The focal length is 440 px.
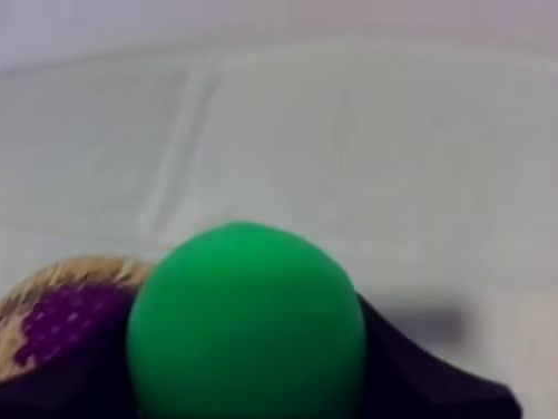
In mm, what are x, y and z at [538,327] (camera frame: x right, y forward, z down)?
(196, 275, 88)

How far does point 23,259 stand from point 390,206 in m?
0.342

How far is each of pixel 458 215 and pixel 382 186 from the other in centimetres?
6.6

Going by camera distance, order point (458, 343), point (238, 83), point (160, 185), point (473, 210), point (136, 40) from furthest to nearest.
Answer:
point (136, 40) > point (238, 83) > point (160, 185) > point (473, 210) > point (458, 343)

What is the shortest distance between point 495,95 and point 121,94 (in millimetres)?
381

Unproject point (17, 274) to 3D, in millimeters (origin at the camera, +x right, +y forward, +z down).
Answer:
(-253, 362, 63)

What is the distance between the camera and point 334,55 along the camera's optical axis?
41.0 cm

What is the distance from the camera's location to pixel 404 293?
30.5 centimetres

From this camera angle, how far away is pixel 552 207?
1.017 feet

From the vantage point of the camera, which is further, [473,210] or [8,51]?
[8,51]

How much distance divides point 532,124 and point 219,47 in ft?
1.071

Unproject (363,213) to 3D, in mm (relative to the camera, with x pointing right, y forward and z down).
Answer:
(66, 337, 3)

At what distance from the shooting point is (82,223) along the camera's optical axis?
0.375 metres

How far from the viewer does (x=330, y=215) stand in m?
0.341

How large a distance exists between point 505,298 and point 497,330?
0.025 meters

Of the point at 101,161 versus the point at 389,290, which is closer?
the point at 389,290

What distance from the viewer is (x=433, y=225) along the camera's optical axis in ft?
1.059

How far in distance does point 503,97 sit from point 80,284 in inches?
15.77

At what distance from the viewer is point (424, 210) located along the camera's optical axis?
0.329 m

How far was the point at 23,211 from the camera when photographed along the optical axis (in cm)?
39.3

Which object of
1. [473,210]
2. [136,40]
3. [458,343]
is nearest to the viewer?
[458,343]

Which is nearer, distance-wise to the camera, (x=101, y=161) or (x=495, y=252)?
(x=495, y=252)

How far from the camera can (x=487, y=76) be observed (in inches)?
14.62
